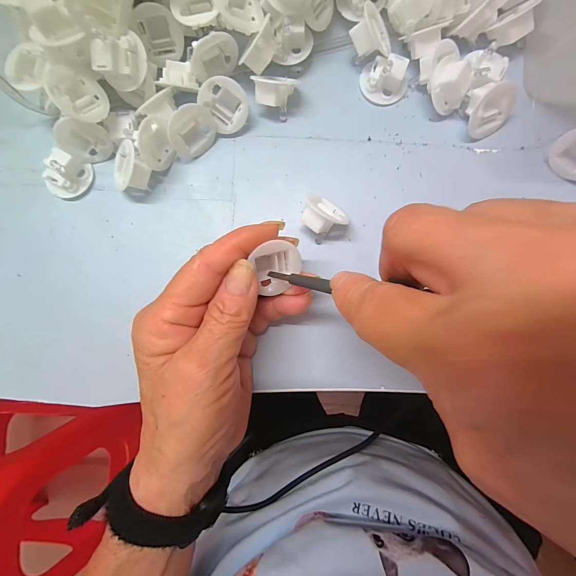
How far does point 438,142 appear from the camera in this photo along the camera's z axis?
21.7cm

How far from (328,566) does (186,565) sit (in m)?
0.088

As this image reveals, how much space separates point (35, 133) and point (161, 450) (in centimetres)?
24.4

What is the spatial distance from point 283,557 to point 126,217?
251mm

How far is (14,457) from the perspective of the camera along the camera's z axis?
560 mm

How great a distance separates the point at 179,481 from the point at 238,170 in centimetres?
19.0

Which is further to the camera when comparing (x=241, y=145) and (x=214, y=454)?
(x=241, y=145)

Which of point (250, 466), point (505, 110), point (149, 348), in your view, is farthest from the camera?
point (250, 466)

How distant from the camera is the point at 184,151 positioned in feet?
0.703

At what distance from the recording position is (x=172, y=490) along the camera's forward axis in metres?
0.151

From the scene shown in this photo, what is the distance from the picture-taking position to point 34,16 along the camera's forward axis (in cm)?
16.6

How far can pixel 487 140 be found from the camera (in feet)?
0.705

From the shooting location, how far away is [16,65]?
0.634ft

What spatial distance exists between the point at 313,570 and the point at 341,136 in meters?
0.286

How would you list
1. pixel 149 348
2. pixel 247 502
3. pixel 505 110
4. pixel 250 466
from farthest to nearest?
pixel 250 466 → pixel 247 502 → pixel 505 110 → pixel 149 348

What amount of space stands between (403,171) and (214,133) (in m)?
0.133

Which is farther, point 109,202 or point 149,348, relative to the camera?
point 109,202

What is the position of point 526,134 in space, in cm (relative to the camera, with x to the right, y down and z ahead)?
(16.3, -10.5, 21.5)

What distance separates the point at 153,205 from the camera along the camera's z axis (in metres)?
0.223

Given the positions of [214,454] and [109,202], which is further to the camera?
[109,202]

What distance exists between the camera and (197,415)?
0.464ft

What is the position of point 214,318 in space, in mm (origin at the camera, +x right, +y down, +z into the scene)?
(-36, 15, 153)

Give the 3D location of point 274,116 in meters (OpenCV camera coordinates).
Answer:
(-0.010, -0.121, 0.223)
